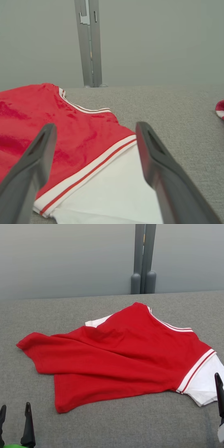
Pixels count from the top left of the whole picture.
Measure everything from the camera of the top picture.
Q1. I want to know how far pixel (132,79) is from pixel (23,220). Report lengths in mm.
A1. Approximately 755 mm

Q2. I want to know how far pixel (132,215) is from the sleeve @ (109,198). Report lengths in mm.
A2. Approximately 28 mm

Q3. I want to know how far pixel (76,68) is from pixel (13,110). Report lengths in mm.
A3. Approximately 471 mm

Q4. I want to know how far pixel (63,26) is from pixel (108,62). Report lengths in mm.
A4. Approximately 203 mm

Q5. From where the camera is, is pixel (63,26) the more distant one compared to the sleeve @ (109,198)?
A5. Yes

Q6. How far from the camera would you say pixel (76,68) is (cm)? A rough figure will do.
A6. Approximately 76 cm

